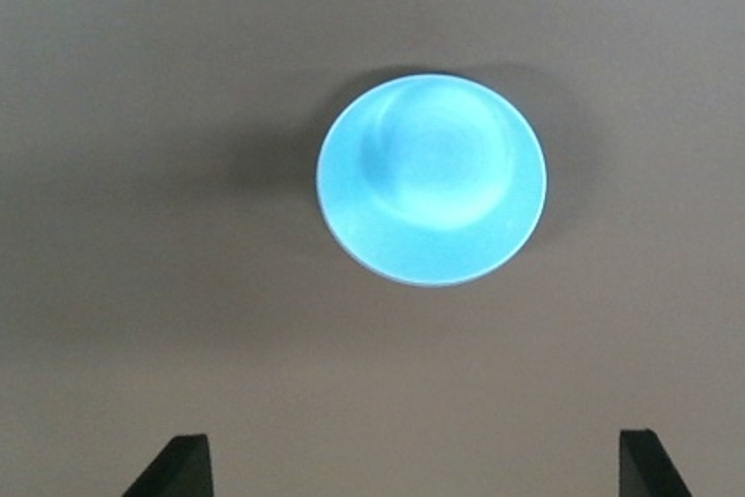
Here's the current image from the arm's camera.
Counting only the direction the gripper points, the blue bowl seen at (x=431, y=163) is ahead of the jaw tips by 24.0 centimeters.
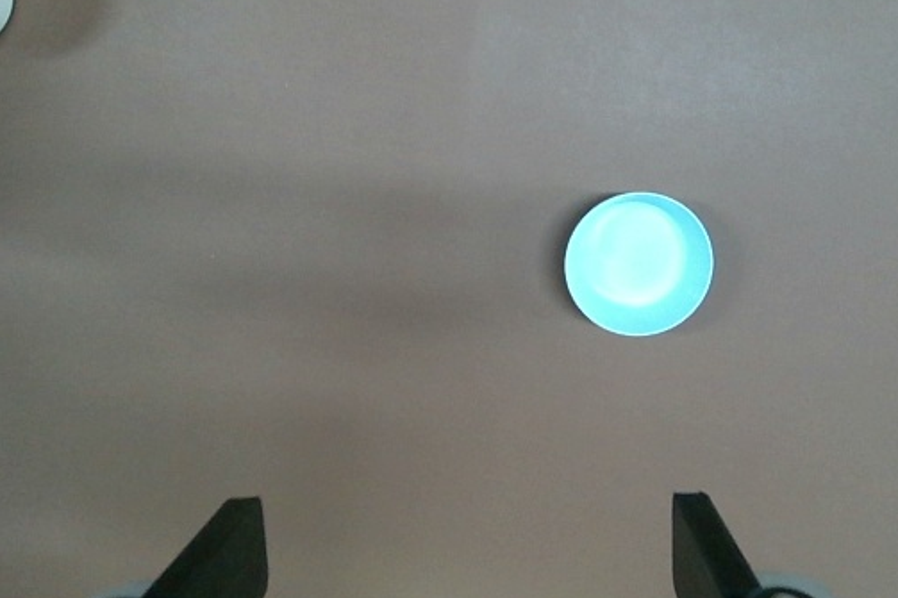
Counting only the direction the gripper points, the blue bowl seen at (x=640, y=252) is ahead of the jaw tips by 42.7 centimeters.
